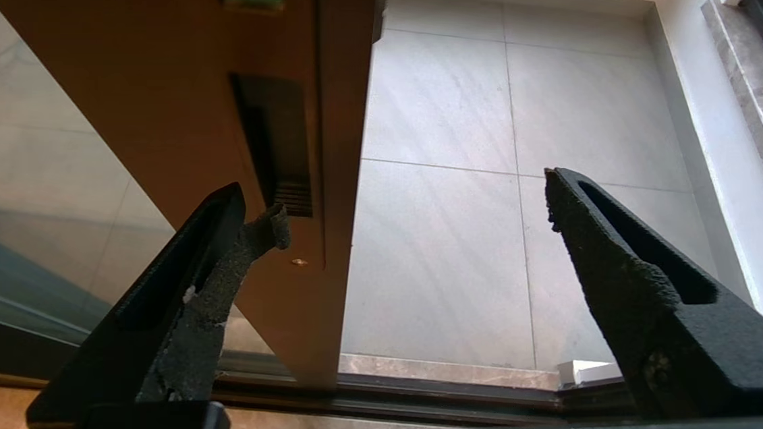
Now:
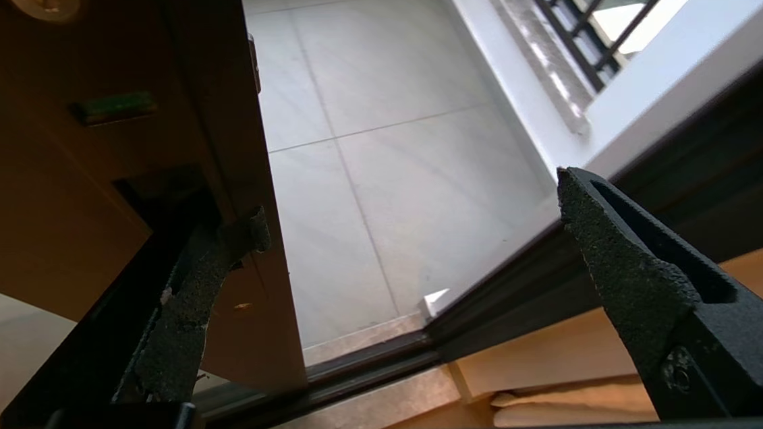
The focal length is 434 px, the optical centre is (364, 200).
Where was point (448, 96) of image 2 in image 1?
[644, 170]
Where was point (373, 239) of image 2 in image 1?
[530, 284]
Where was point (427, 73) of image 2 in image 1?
[628, 141]
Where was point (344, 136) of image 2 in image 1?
[528, 176]
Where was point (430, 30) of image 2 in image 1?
[642, 100]
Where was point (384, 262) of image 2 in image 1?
[535, 310]
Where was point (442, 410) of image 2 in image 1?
out of view
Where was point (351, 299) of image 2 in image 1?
[492, 334]
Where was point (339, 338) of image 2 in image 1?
[471, 366]
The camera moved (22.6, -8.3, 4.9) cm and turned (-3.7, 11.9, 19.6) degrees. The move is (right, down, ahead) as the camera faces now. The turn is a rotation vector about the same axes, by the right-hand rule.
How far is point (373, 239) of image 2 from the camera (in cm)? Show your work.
In image 1: (530, 284)
Lens distortion: small
With the camera's turn undone = (530, 284) rotated by (3.7, -11.9, -19.6) degrees = (446, 210)
Parallax in x = 446 - 373 = 73 px
Pixels from centre = 446 - 364 = 82 px
Depth = (focal length · move right - pixels from centre · move ahead) / parallax = (434 · 22.6 - 82 · 4.9) / 73 = (9808.4 - 401.8) / 73 = 9406.6 / 73 = 128.9 cm
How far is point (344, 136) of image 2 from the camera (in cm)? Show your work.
In image 1: (528, 176)
Lens distortion: small
With the camera's turn undone = (528, 176) rotated by (3.7, -11.9, -19.6) degrees = (413, 113)
Parallax in x = 413 - 344 = 69 px
Pixels from centre = 413 - 364 = 49 px
Depth = (focal length · move right - pixels from centre · move ahead) / parallax = (434 · 22.6 - 49 · 4.9) / 69 = (9808.4 - 240.1) / 69 = 9568.3 / 69 = 138.7 cm
